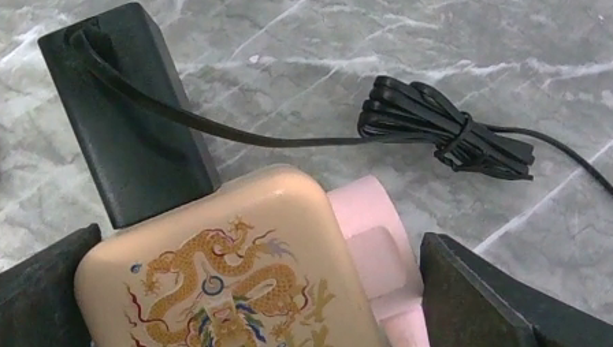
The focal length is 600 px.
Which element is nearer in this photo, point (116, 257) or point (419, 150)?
point (116, 257)

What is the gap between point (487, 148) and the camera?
20.1 centimetres

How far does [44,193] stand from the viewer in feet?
0.63

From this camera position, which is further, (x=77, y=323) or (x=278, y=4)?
(x=278, y=4)

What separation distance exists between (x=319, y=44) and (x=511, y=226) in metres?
0.09

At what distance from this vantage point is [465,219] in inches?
8.22

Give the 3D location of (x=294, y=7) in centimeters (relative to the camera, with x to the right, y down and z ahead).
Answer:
(-0.4, -5.7, 20.2)

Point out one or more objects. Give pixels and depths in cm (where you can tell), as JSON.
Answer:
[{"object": "plug", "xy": [129, 114], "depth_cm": 13.4}, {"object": "thin black wire", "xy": [444, 141]}, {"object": "socket", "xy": [238, 312], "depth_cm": 11.7}]

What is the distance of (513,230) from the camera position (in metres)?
0.21

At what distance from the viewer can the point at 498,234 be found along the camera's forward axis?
21.0 cm

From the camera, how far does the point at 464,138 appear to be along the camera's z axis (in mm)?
199

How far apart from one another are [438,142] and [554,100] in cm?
4.7

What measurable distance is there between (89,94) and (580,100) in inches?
6.61

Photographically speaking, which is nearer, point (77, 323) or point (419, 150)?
point (77, 323)

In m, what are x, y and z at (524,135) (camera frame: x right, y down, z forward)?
(0.077, -0.013, 0.211)

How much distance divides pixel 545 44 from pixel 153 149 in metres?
0.15

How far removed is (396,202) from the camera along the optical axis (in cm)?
20.6

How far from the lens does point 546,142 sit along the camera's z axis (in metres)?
0.21
